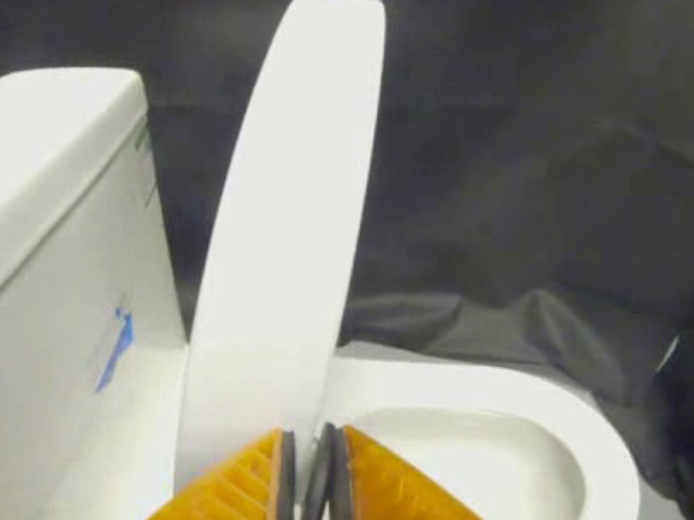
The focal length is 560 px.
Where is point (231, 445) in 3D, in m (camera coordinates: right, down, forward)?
(-0.031, 0.059, 0.142)

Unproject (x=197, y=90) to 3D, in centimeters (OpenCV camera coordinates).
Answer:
(-24.3, -31.5, 84.2)

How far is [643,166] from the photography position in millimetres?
922

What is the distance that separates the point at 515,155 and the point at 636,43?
326 mm

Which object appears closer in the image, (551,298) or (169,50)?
(169,50)

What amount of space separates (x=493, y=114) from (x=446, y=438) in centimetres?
61.6

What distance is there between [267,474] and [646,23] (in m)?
0.953

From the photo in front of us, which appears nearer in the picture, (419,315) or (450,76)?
(450,76)

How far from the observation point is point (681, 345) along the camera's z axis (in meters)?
1.123

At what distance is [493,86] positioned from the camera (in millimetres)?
864

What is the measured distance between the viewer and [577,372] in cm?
113.3

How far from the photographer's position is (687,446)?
3.219 feet

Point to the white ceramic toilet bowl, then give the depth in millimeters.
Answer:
(558, 453), 532 millimeters

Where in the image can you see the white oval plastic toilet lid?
(285, 228)

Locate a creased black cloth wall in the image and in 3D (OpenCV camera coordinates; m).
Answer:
(576, 107), at (0.406, -0.297, 0.881)

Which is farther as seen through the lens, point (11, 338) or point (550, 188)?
point (550, 188)

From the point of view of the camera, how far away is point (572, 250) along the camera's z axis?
1.073 metres

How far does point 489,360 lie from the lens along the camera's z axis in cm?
114.8

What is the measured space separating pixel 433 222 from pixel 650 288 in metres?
0.507

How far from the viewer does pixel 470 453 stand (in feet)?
1.936
